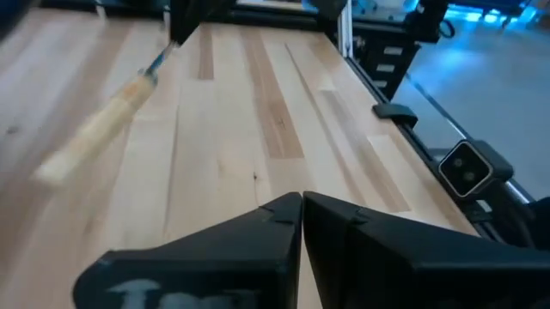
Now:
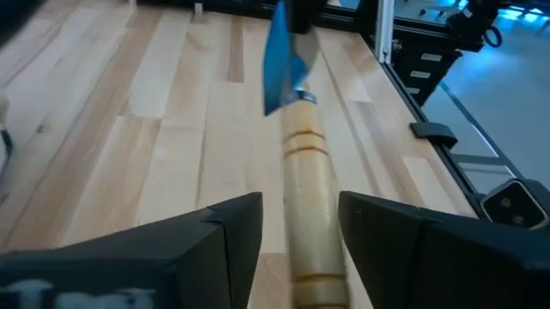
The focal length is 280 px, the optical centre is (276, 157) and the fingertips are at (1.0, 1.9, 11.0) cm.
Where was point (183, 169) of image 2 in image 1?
[156, 158]
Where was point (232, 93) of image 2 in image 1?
[203, 89]
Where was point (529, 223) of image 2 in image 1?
[478, 178]
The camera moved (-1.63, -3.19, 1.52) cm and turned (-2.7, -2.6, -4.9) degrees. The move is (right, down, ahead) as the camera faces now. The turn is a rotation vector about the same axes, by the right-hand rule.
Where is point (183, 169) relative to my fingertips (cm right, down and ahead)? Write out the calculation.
In image 1: (156, 158)
Lens distortion: small
Without the rotation = (156, 158) rotated by (2.7, 2.6, 4.9) degrees = (171, 135)
Parallax in y = 135 - 169 = -34 px
Pixels from centre = 135 - 157 = -22 px
Depth = (focal length · move down - pixels from centre · move ahead) / parallax = (280 · (-3.19) - (-22) · 1.52) / (-34) = (-893.2 - (-33.44)) / (-34) = -859.76 / (-34) = 25.3 cm
Right of the camera = (x - centre x) · depth / focal length = (183 - 276) · 25.3 / 280 = -8.4 cm
Down from the camera = (y - centre y) · depth / focal length = (169 - 157) · 25.3 / 280 = 1.1 cm
From the fingertips = (right, down, depth) - fingertips = (-8.4, 1.1, 25.3) - (1.0, 1.9, 11.0) = (-9.4, -0.8, 14.3) cm
Between the fingers? no
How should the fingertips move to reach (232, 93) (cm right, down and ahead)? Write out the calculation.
In image 1: (203, 89)
Lens distortion: small
Without the rotation = (203, 89) rotated by (2.7, 2.6, 4.9) degrees = (222, 70)
Parallax in y = 70 - 93 = -23 px
Pixels from centre = 70 - 157 = -87 px
Depth = (focal length · move down - pixels from centre · move ahead) / parallax = (280 · (-3.19) - (-87) · 1.52) / (-23) = (-893.2 - (-132.24)) / (-23) = -760.96 / (-23) = 33.1 cm
Right of the camera = (x - centre x) · depth / focal length = (232 - 276) · 33.1 / 280 = -5.2 cm
Down from the camera = (y - centre y) · depth / focal length = (93 - 157) · 33.1 / 280 = -7.6 cm
From the fingertips = (right, down, depth) - fingertips = (-5.2, -7.6, 33.1) - (1.0, 1.9, 11.0) = (-6.2, -9.5, 22.1) cm
Between the fingers? no
